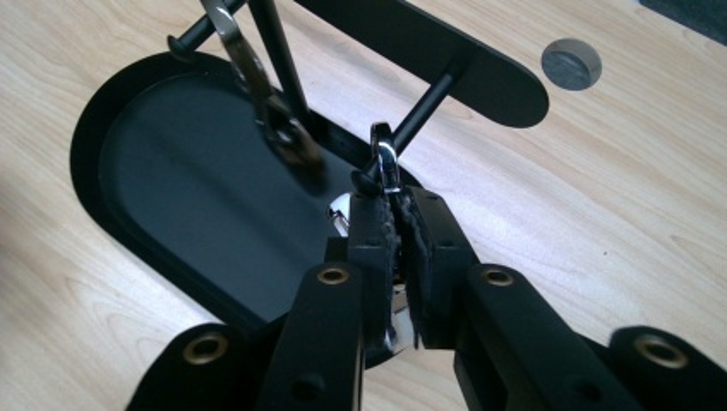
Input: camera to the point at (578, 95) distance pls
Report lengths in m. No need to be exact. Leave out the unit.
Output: 0.30
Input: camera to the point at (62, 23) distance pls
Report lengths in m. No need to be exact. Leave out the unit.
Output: 0.33
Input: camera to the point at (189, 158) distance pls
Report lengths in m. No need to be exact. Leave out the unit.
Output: 0.30
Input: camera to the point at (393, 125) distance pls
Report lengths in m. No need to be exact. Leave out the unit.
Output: 0.30
